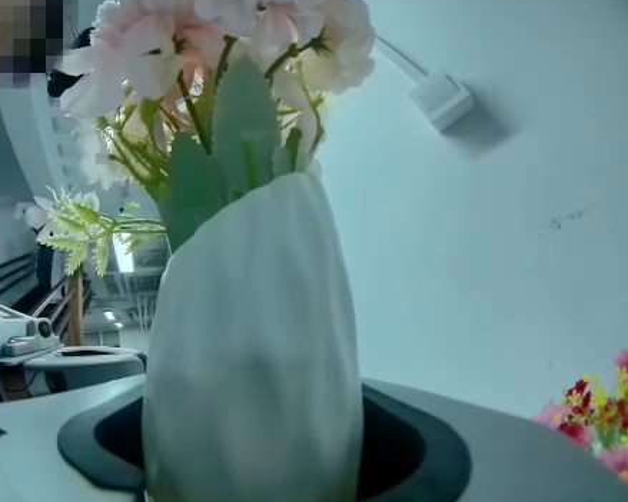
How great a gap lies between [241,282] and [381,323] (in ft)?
1.469

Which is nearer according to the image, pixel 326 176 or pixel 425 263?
pixel 425 263

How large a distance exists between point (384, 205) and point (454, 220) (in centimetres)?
14.6

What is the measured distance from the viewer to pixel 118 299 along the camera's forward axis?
277.9 centimetres

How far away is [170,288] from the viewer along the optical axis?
6.6cm

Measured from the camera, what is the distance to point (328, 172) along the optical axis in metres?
0.584

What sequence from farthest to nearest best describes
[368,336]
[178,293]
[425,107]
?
1. [368,336]
2. [425,107]
3. [178,293]

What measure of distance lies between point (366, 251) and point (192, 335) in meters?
0.465

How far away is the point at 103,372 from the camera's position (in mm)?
95

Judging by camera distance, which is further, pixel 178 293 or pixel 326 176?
pixel 326 176

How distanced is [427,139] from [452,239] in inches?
7.63

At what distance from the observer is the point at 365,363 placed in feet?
1.539

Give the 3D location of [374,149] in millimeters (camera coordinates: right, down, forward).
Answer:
(141, -228, 483)

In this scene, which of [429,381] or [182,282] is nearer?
[182,282]

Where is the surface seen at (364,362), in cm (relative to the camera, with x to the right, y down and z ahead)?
(12.5, 25.4, 47.4)

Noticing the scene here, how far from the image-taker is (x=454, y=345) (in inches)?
13.70

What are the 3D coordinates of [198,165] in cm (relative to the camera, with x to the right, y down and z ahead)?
(-4.9, -3.9, 8.4)

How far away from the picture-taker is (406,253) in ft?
1.408

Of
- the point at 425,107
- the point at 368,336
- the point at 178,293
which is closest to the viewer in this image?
the point at 178,293

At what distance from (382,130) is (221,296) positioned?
524 millimetres

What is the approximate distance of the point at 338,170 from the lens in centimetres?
55.8

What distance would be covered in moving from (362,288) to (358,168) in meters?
0.279

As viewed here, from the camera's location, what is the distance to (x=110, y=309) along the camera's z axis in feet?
8.809
